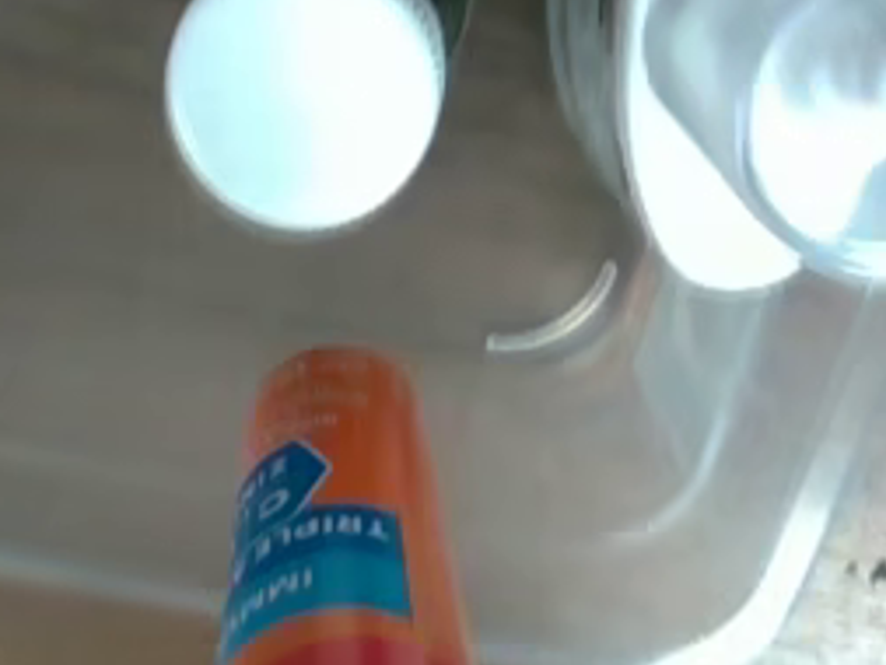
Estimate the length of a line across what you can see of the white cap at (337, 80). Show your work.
Real span: about 2.9 cm
Edges: (169, 80), (443, 80)
Span in the image = 443 - 169 = 274 px
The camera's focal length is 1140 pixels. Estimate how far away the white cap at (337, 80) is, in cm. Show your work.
Depth = focal length * real span / span in the image = 1140 * 2.9 / 274 = 12.1 cm
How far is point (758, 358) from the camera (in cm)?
24.7
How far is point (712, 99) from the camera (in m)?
0.112
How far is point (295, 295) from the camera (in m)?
0.253
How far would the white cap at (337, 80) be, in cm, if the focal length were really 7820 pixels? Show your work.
Depth = focal length * real span / span in the image = 7820 * 2.9 / 274 = 82.8 cm
